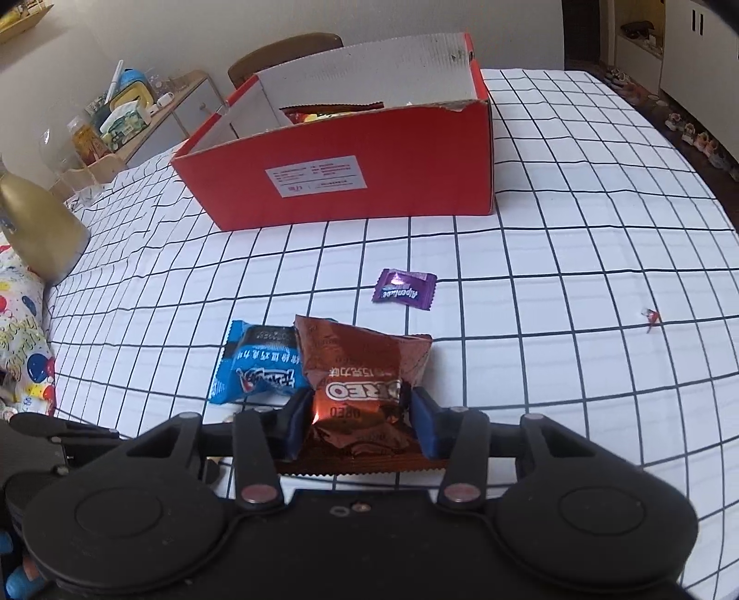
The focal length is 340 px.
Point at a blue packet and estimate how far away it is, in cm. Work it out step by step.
Position in the image: (260, 359)
Endpoints: (249, 323), (258, 392)
Span in the image = √((258 − 249)² + (392 − 323)²) = 70 px
Actual span ≈ 4.6 cm
Distance from the camera = focal length × actual span ÷ span in the image = 340 × 4.6 ÷ 70 = 22.3 cm
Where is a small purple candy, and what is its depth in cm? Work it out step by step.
Position in the image: (414, 290)
Endpoints: (376, 283), (434, 292)
Span in the image = √((434 − 376)² + (292 − 283)²) = 59 px
Actual span ≈ 4.3 cm
Distance from the camera = focal length × actual span ÷ span in the image = 340 × 4.3 ÷ 59 = 24.8 cm
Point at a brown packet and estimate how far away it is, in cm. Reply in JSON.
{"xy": [358, 369], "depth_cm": 14.1}
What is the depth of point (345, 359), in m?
0.145
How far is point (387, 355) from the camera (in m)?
0.151
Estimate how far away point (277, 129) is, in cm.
22.0
